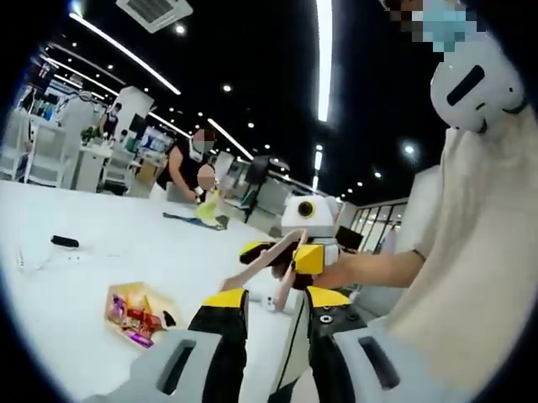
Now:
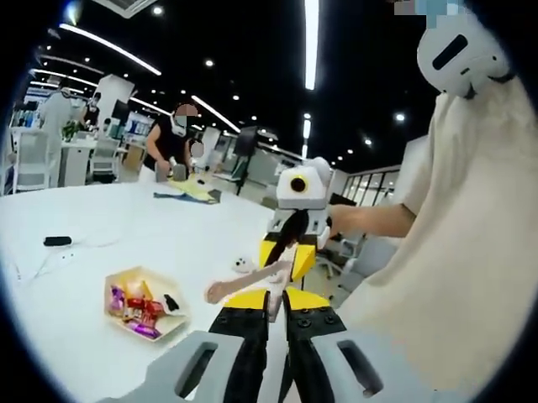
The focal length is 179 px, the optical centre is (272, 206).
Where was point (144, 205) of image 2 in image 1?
[152, 222]
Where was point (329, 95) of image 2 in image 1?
[341, 129]
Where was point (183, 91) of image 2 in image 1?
[200, 114]
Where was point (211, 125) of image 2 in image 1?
[225, 150]
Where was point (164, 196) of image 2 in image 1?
[173, 216]
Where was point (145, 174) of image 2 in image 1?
[156, 191]
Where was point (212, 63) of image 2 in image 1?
[230, 88]
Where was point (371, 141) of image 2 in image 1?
[381, 174]
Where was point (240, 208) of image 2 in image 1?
[247, 237]
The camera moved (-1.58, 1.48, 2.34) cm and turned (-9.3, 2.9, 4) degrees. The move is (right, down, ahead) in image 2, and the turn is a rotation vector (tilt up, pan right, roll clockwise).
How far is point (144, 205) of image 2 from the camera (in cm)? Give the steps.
Same point in image 1: (152, 222)
Lens distortion: too large to triangulate
Estimated depth: about 74.3 cm
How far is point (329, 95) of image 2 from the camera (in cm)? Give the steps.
Same point in image 1: (341, 129)
Lens distortion: too large to triangulate
Estimated depth: about 272.5 cm
